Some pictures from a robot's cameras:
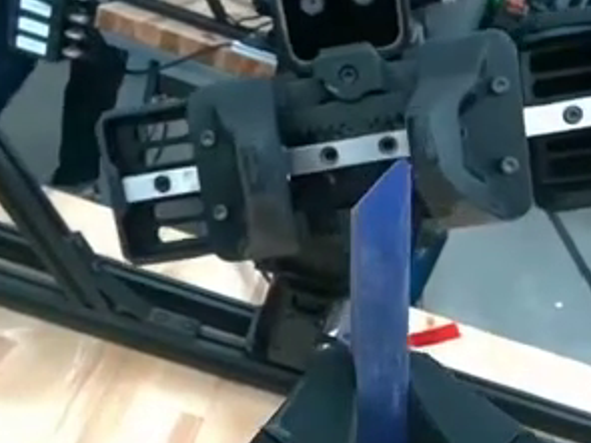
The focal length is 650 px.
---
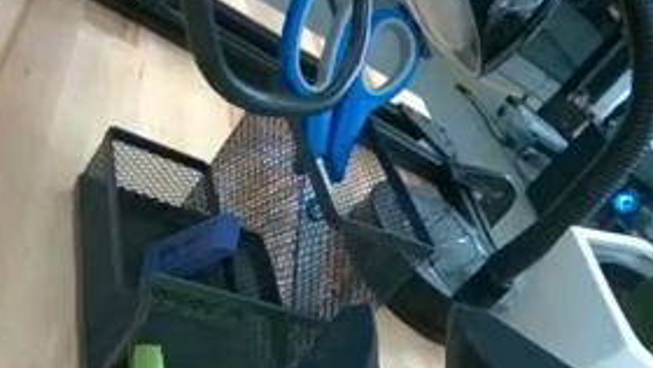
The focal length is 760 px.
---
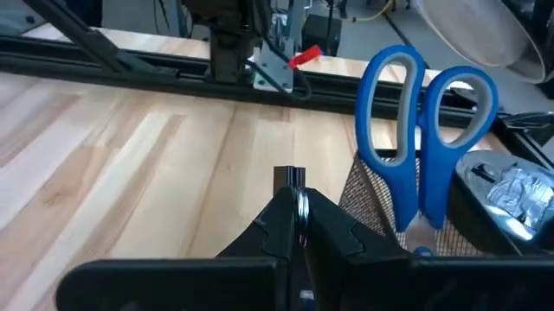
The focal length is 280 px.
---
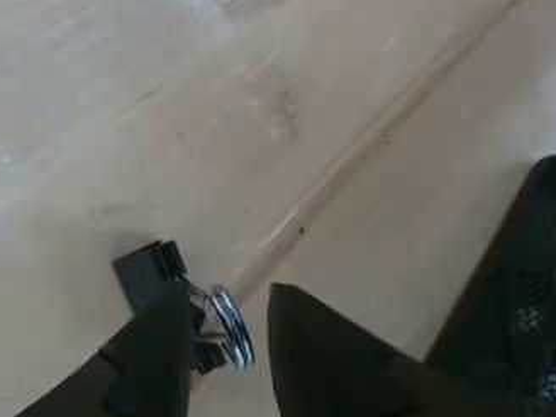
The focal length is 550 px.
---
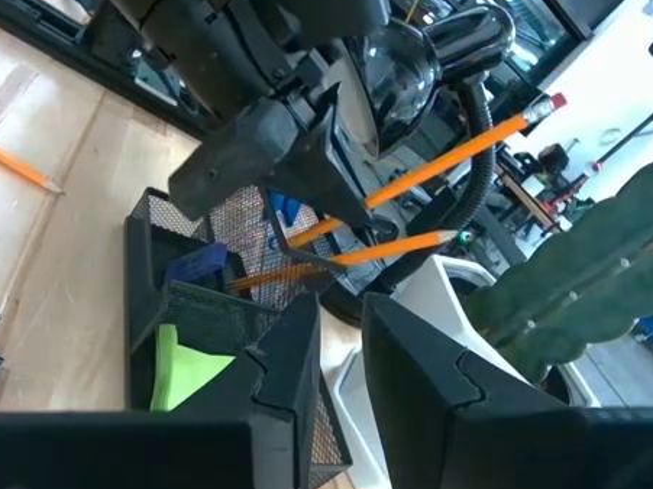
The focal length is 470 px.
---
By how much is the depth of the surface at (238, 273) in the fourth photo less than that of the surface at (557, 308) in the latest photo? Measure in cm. 12.0
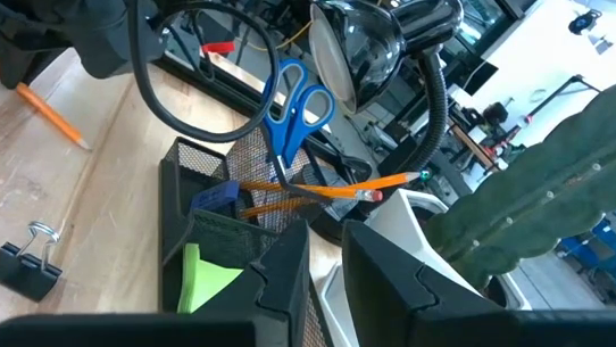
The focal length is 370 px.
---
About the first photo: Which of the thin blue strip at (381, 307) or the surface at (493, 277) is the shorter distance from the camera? thin blue strip at (381, 307)
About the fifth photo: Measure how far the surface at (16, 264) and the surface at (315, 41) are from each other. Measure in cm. 20.8
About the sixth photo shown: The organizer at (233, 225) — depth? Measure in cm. 28.1
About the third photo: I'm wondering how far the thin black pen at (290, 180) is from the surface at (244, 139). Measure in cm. 19.9
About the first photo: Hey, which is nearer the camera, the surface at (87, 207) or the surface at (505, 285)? surface at (87, 207)
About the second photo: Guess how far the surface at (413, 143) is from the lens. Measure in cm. 63.3
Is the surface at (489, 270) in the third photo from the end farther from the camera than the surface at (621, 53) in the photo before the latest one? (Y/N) N.
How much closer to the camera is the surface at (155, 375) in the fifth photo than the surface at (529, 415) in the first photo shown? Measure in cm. 23.0
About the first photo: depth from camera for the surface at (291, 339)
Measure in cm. 43.9
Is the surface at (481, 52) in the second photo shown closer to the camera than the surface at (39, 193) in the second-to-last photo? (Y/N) N.
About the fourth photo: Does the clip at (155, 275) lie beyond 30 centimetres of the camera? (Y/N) N.
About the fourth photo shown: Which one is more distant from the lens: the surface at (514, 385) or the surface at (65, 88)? surface at (514, 385)
